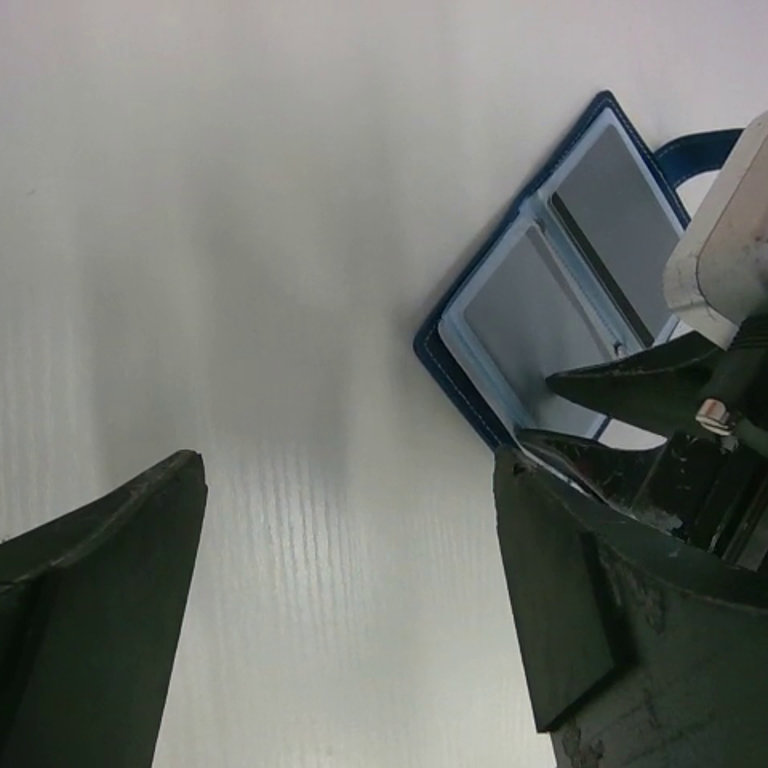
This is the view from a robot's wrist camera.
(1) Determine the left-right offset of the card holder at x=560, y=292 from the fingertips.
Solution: Looks like 87 mm right.
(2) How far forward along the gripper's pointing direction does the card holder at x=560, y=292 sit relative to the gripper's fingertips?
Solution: 112 mm or so.
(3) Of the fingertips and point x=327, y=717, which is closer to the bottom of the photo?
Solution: Point x=327, y=717 is closer to the bottom edge than the fingertips.
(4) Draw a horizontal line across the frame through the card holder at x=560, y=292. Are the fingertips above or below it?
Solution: In the frame, the fingertips are below the card holder at x=560, y=292.
